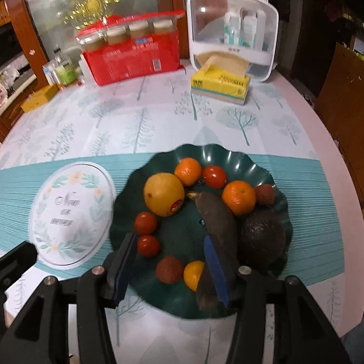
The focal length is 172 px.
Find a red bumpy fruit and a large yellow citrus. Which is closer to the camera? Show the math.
Red bumpy fruit: pixel (170, 269), depth ≈ 17.5 cm
Large yellow citrus: pixel (163, 194), depth ≈ 19.8 cm
Compare the depths: 17.5 < 19.8
Closer: red bumpy fruit
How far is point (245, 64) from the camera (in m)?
0.28
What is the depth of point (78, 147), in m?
0.33
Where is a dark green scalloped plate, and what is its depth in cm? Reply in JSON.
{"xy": [206, 148], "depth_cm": 25.3}
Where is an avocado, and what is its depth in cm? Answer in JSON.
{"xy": [262, 241], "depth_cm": 15.4}
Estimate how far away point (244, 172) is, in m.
0.24
